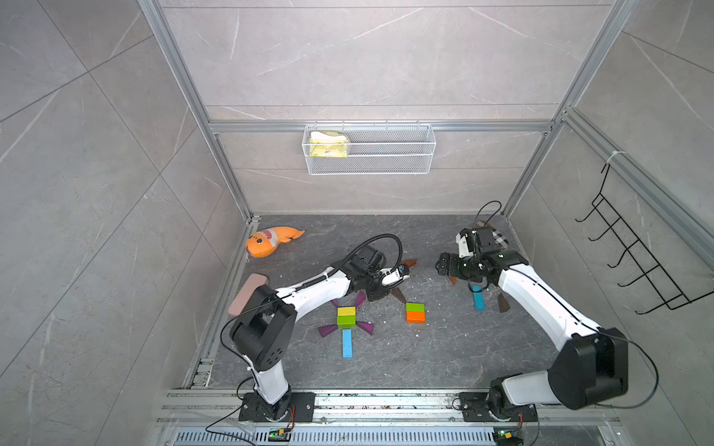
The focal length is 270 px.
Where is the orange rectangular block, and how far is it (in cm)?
(414, 317), 89.7 cm
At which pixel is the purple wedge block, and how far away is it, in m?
(331, 328), 0.873 m
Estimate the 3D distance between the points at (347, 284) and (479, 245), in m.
0.337
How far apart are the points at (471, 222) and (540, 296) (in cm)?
74.2
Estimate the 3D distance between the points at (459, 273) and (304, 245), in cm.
63.4
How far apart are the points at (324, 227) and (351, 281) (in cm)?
58.9
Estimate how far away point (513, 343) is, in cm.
86.5
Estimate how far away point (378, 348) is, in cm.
85.6
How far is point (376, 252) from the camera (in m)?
0.717
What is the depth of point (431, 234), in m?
1.159
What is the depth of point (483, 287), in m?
0.687
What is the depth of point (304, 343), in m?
0.869
